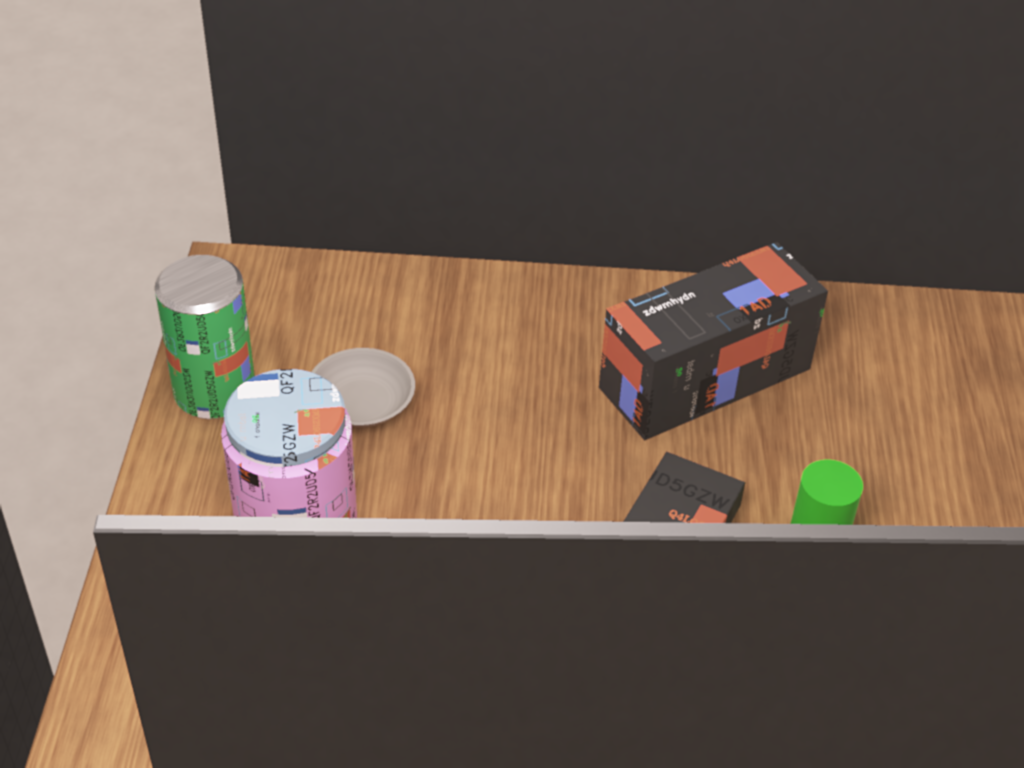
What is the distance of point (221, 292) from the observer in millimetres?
1183

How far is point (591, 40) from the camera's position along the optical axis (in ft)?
4.686

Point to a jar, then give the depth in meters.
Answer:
[289, 448], 1.038 meters

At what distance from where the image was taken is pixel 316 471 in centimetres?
105.2

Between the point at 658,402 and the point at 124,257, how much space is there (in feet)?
5.796

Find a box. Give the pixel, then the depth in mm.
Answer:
[710,339], 1211 mm

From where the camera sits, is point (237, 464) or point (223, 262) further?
point (223, 262)

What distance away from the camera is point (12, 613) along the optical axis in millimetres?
1775

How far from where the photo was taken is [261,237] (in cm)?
162.0

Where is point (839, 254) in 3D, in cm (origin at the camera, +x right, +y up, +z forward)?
(32.9, 13.0, 158.8)

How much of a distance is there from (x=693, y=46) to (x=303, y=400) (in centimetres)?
56.5

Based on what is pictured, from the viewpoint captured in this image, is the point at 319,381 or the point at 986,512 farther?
the point at 986,512

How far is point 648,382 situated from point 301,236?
53.6 cm

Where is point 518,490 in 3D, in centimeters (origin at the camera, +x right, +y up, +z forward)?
(0.5, -8.2, 121.5)

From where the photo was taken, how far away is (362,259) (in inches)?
55.08

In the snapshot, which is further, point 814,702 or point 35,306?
point 35,306

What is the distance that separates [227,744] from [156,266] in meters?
2.205

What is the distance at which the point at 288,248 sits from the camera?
4.615 ft

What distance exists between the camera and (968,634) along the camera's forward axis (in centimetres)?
60.5
